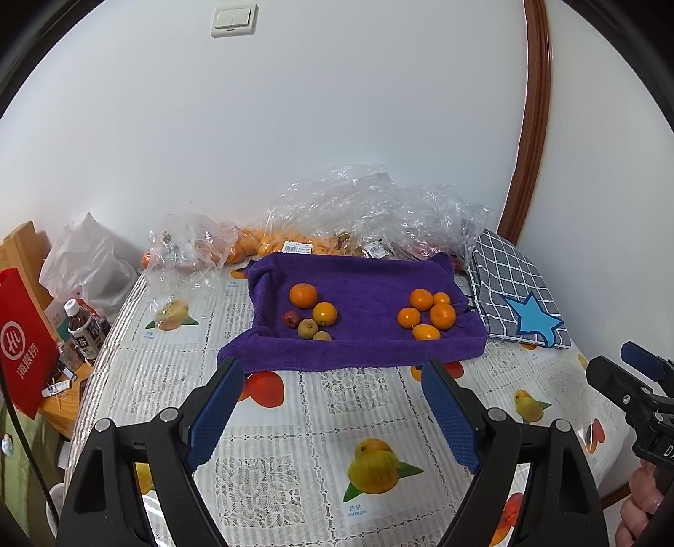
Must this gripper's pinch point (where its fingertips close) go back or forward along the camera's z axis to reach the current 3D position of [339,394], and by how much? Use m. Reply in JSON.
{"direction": "forward", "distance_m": 0.153}

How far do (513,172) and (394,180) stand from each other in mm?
420

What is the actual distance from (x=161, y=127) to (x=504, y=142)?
87.4cm

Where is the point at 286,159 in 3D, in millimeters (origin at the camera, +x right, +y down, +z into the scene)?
(-99, -279, 491)

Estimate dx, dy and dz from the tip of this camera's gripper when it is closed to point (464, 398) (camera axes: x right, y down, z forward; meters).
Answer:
(0.048, 0.004, -0.051)

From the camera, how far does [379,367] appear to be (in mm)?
317

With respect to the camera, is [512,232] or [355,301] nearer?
[355,301]

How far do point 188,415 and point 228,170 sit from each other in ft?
1.754

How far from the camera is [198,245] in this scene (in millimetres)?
402

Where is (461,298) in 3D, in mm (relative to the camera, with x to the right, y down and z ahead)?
(222, 12, 410)

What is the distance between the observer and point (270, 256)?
0.437m

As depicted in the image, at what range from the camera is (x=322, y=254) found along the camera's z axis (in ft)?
1.532

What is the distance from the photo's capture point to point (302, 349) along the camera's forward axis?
0.295 metres

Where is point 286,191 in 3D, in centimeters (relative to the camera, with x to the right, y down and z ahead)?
(-9.4, -20.1, 48.7)

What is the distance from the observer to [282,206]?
1.652ft

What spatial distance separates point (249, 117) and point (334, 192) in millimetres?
248

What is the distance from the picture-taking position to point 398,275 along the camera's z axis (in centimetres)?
48.3

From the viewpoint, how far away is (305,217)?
51.6 cm

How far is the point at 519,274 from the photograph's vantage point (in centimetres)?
48.9

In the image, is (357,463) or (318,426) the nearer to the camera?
(357,463)

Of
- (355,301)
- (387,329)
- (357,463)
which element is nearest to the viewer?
(357,463)

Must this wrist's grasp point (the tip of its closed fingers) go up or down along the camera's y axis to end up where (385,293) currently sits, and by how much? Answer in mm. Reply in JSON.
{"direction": "up", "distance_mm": 32}

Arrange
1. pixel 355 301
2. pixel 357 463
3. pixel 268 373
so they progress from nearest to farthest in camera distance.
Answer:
pixel 357 463, pixel 268 373, pixel 355 301

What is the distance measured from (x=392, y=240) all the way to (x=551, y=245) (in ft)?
1.622

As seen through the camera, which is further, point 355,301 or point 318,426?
point 355,301

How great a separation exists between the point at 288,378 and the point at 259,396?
1.69 inches

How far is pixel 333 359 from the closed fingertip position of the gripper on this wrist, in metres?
0.179
